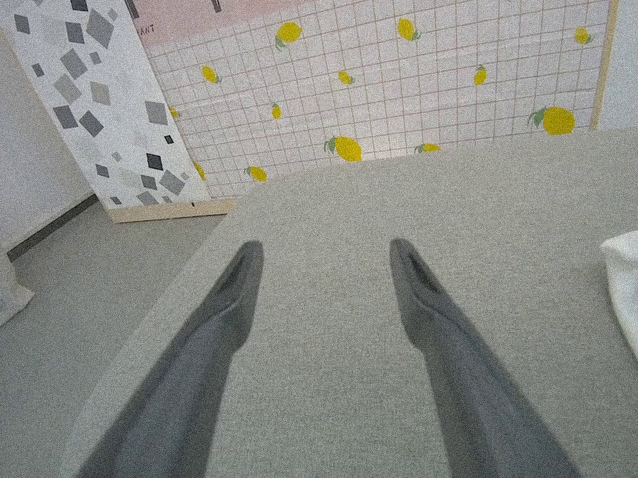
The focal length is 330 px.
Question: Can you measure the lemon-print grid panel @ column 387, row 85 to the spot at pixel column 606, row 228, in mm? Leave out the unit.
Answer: 732

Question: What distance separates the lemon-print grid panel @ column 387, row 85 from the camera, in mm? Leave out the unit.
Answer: 869

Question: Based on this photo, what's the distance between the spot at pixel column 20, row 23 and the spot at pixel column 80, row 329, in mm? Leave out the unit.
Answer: 987

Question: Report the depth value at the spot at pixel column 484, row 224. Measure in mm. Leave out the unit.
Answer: 304

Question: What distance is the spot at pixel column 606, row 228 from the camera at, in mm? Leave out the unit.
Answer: 265

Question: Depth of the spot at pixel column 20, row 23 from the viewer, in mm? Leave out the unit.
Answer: 934

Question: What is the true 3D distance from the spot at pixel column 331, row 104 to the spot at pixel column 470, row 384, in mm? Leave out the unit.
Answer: 960

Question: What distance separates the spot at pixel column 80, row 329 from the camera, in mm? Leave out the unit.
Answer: 912

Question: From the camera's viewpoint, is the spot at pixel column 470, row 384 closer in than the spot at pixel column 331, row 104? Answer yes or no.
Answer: yes

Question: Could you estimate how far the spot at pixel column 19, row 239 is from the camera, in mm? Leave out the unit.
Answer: 1361

